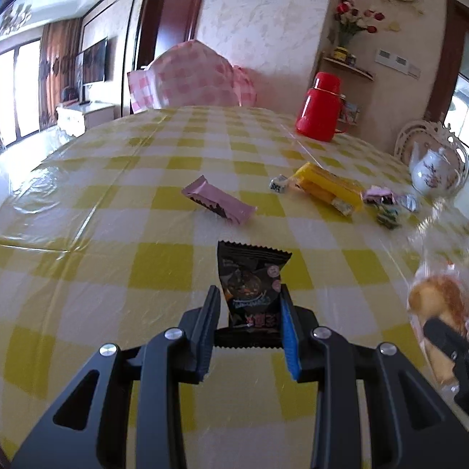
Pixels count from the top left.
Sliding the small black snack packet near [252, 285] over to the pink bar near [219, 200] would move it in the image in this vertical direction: up.
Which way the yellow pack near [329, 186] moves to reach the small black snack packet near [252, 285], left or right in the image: left.
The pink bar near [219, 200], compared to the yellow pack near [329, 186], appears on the left side in the image.
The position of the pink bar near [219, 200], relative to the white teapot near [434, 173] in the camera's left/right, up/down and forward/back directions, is 58.8 cm to the left, 15.0 cm down and 23.2 cm back.
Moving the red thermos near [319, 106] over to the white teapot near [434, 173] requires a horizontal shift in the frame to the right.
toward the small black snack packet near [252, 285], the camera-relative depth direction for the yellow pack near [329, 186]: closer
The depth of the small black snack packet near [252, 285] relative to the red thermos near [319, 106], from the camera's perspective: closer.
